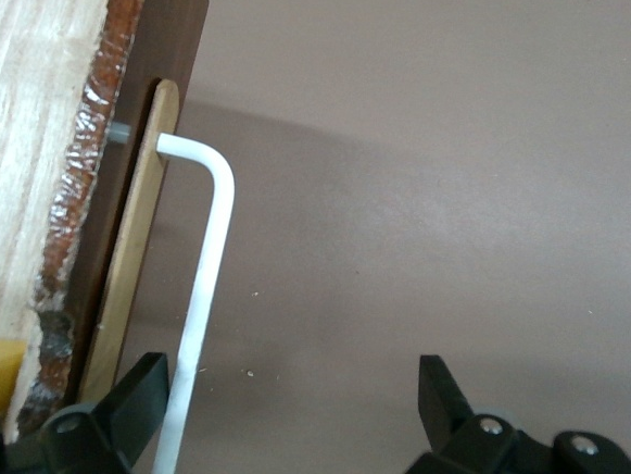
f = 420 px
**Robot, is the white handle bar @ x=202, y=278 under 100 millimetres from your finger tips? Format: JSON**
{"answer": true}

